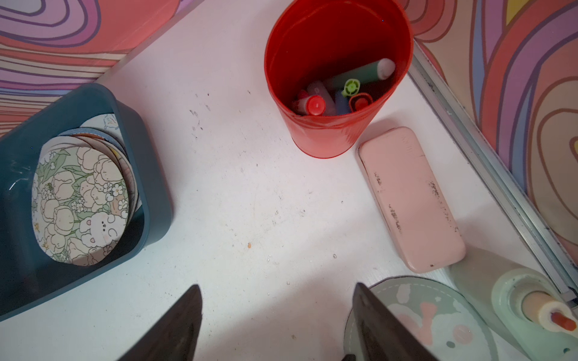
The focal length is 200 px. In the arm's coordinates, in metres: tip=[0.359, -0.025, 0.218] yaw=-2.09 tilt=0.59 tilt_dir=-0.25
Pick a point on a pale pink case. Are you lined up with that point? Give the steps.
Pale pink case: pixel (424, 232)
Going straight down, the gripper lands at: (305, 232)
Gap right in the picture ~ 0.146 m
Gap up in the picture ~ 0.009 m
Picture right, in the arm's axes = (cos(yaw), sin(yaw)) = (cos(-2.09), sin(-2.09)) = (-0.496, -0.868)
Picture up, in the arm's axes = (-sin(yaw), cos(yaw)) = (0.868, -0.496)
Move = gap right * picture right + gap up * picture up = 0.146 * (-0.496, -0.868) + 0.009 * (0.868, -0.496) = (-0.065, -0.131) m
New position = tip + move = (0.359, -0.025) + (-0.065, -0.131) = (0.294, -0.156) m
Length of the move = sqrt((-0.065)**2 + (-0.131)**2) = 0.146 m
Lined up (within 0.02 m)? 0.146 >= 0.02, so no
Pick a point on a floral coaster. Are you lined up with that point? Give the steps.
Floral coaster: pixel (81, 205)
Going straight down, the gripper lands at: (305, 232)
Gap right in the picture ~ -0.354 m
Gap up in the picture ~ 0.034 m
Picture right, in the arm's axes = (cos(yaw), sin(yaw)) = (cos(-2.09), sin(-2.09)) = (-0.496, -0.868)
Picture up, in the arm's axes = (-sin(yaw), cos(yaw)) = (0.868, -0.496)
Move = gap right * picture right + gap up * picture up = -0.354 * (-0.496, -0.868) + 0.034 * (0.868, -0.496) = (0.205, 0.290) m
New position = tip + move = (0.359, -0.025) + (0.205, 0.290) = (0.564, 0.265) m
Length of the move = sqrt(0.205**2 + 0.290**2) = 0.355 m
Lined up (within 0.02 m)? 0.355 >= 0.02, so no
